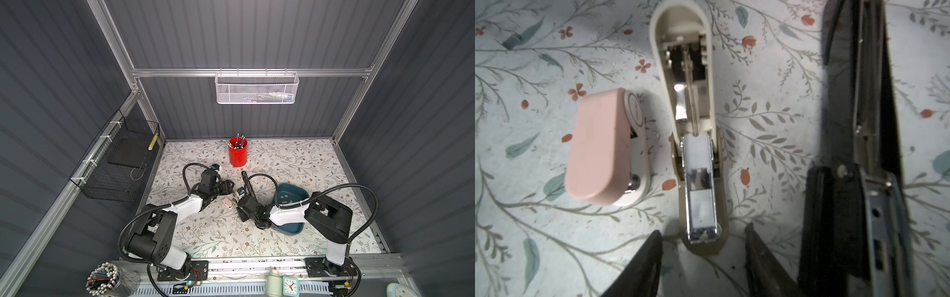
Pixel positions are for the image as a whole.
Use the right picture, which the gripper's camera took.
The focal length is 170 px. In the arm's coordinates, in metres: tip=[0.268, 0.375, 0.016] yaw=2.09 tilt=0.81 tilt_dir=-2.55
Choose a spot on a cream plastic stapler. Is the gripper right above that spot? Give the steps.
Cream plastic stapler: pixel (698, 167)
Going straight down, the gripper lands at: (701, 239)
Offset right in the picture ≈ -0.001 m
Offset up in the picture ≈ 0.035 m
Picture right, in the arm's axes = (cos(yaw), sin(yaw)) = (cos(2.09), sin(2.09)) = (-0.496, 0.868)
Picture up, in the arm's axes = (-sin(yaw), cos(yaw)) = (-0.868, -0.496)
Move = offset right × picture right + offset up × picture up = -0.001 × (-0.496, 0.868) + 0.035 × (-0.868, -0.496) = (-0.030, -0.018) m
Target = tip + move = (0.268, 0.375) + (-0.030, -0.018) = (0.238, 0.357) m
Length of the move = √((-0.030)² + (-0.018)²) = 0.035 m
Lined up (within 0.02 m)? 0.035 ≥ 0.02, so no
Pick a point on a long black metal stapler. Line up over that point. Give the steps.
Long black metal stapler: pixel (855, 128)
Going straight down, the gripper lands at: (701, 239)
Offset right in the picture ≈ 0.081 m
Offset up in the picture ≈ 0.051 m
Picture right, in the arm's axes = (cos(yaw), sin(yaw)) = (cos(2.09), sin(2.09)) = (-0.496, 0.868)
Picture up, in the arm's axes = (-sin(yaw), cos(yaw)) = (-0.868, -0.496)
Move = offset right × picture right + offset up × picture up = 0.081 × (-0.496, 0.868) + 0.051 × (-0.868, -0.496) = (-0.084, 0.045) m
Target = tip + move = (0.268, 0.375) + (-0.084, 0.045) = (0.184, 0.420) m
Length of the move = √((-0.084)² + 0.045²) = 0.095 m
Lined up to begin with (within 0.02 m)? 0.095 ≥ 0.02, so no
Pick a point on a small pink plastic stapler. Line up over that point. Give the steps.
Small pink plastic stapler: pixel (604, 149)
Going straight down, the gripper lands at: (701, 239)
Offset right in the picture ≈ -0.045 m
Offset up in the picture ≈ 0.041 m
Picture right, in the arm's axes = (cos(yaw), sin(yaw)) = (cos(2.09), sin(2.09)) = (-0.496, 0.868)
Picture up, in the arm's axes = (-sin(yaw), cos(yaw)) = (-0.868, -0.496)
Move = offset right × picture right + offset up × picture up = -0.045 × (-0.496, 0.868) + 0.041 × (-0.868, -0.496) = (-0.013, -0.059) m
Target = tip + move = (0.268, 0.375) + (-0.013, -0.059) = (0.255, 0.316) m
Length of the move = √((-0.013)² + (-0.059)²) = 0.060 m
Lined up to begin with (within 0.02 m)? 0.060 ≥ 0.02, so no
